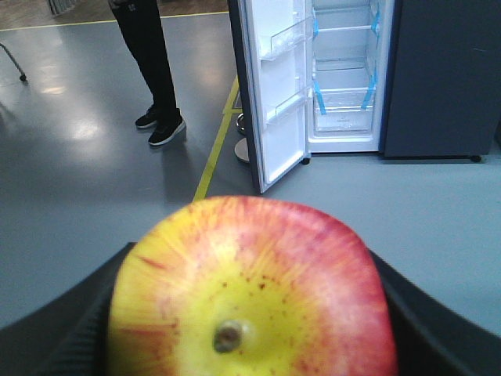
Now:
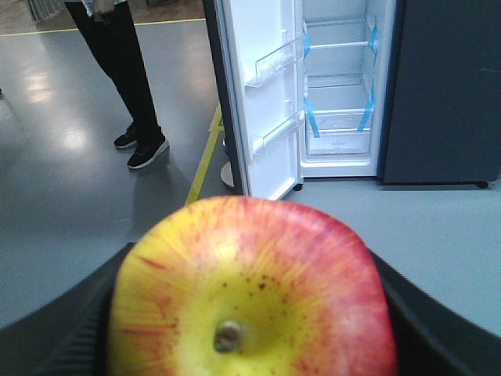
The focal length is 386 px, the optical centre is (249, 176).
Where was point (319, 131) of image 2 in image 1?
[326, 109]
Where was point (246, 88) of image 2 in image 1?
[261, 61]
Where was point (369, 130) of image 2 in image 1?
[372, 107]
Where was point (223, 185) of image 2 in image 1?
[237, 160]
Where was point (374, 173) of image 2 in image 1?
[376, 148]
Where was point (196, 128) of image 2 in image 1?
[210, 110]
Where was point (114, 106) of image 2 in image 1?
[133, 92]
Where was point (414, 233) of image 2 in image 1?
[411, 199]
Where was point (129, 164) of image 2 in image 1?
[150, 140]
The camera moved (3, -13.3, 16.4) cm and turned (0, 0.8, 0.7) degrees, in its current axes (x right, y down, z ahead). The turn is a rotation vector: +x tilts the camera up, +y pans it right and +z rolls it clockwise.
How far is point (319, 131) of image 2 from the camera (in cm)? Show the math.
Match in image 1: (326, 109)
Lens distortion: small
With the camera's turn undone = (326, 109) rotated by (0, -0.8, -0.7) degrees = (320, 108)
Parallax in y = 108 - 131 = -23 px
Pixels from centre = 108 - 176 = -68 px
Depth = (focal length · move down - pixels from centre · move ahead) / parallax = (386 · (-13.3) - (-68) · 16.4) / (-23) = (-5133.8 - (-1115.2)) / (-23) = -4018.6 / (-23) = 174.7 cm
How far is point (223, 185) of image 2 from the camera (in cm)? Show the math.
Match in image 1: (237, 160)
Lens distortion: small
With the camera's turn undone = (237, 160) rotated by (0, -0.8, -0.7) degrees = (231, 160)
Parallax in y = 160 - 185 = -25 px
Pixels from centre = 160 - 176 = -16 px
Depth = (focal length · move down - pixels from centre · move ahead) / parallax = (386 · (-13.3) - (-16) · 16.4) / (-25) = (-5133.8 - (-262.4)) / (-25) = -4871.4 / (-25) = 194.9 cm
